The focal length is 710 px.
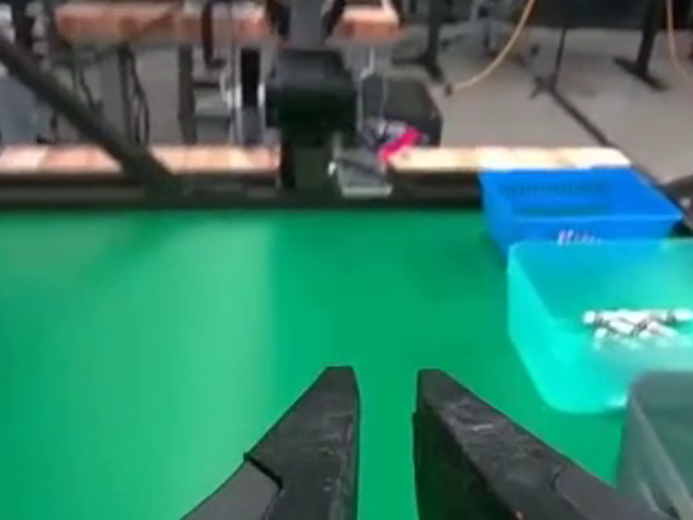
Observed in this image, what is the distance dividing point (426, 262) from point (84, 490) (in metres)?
0.348

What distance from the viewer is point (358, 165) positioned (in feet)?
2.458

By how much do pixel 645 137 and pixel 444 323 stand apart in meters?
3.241

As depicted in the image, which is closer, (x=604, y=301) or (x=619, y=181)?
(x=604, y=301)

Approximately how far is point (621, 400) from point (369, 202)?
342 millimetres

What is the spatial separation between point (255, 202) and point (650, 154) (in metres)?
2.913

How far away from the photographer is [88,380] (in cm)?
46.7

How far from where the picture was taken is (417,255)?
2.087 feet

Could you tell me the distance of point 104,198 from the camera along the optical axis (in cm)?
70.0

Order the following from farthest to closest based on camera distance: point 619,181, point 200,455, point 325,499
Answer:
point 619,181 > point 200,455 > point 325,499

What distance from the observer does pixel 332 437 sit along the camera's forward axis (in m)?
0.079

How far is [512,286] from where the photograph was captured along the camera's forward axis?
52.5 cm

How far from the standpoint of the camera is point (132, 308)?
1.784 ft

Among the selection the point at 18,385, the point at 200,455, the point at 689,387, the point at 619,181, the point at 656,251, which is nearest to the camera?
the point at 689,387

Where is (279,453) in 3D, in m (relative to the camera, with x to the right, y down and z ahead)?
(-0.007, 0.021, 0.075)

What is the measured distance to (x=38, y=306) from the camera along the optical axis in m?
0.542

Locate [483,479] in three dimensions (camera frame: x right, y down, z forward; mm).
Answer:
(14, 23, 74)

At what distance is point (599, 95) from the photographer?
13.172 ft

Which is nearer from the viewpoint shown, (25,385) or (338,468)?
(338,468)

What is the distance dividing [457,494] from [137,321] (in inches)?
18.80

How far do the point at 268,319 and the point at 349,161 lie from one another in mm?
265

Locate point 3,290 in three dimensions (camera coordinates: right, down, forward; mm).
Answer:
(-273, 25, 559)

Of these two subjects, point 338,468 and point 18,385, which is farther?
point 18,385
